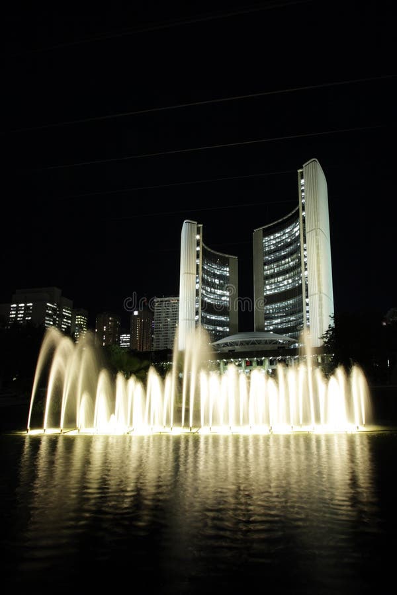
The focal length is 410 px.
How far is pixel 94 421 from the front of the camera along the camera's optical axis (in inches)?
1134

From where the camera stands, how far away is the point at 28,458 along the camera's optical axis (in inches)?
617

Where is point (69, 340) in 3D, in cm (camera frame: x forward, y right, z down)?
(3991, -1271, 426)

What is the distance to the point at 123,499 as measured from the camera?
9.98 meters

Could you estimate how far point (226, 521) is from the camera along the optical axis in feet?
27.2

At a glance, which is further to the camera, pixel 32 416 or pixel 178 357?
pixel 178 357

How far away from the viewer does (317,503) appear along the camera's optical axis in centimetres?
951

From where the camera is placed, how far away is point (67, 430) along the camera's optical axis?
992 inches

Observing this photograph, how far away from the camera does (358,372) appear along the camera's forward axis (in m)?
46.9

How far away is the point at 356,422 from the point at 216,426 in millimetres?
9209

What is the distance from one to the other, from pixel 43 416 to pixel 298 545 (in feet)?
79.5

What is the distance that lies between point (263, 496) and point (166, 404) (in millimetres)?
27083

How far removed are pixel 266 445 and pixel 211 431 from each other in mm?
6382

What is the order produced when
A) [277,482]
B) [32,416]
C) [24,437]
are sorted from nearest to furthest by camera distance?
1. [277,482]
2. [24,437]
3. [32,416]

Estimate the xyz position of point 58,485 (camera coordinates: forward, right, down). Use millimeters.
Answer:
(11336, -3906, 5254)

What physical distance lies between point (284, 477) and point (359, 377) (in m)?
37.6

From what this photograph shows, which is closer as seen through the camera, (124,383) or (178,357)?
(124,383)

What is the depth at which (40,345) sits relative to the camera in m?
49.2

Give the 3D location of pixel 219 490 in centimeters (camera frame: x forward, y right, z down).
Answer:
(1066, 55, 506)

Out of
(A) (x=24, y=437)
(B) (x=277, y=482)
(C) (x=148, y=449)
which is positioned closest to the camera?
(B) (x=277, y=482)

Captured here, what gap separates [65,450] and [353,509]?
12685 mm

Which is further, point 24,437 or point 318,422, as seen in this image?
point 318,422

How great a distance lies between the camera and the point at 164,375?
169 ft
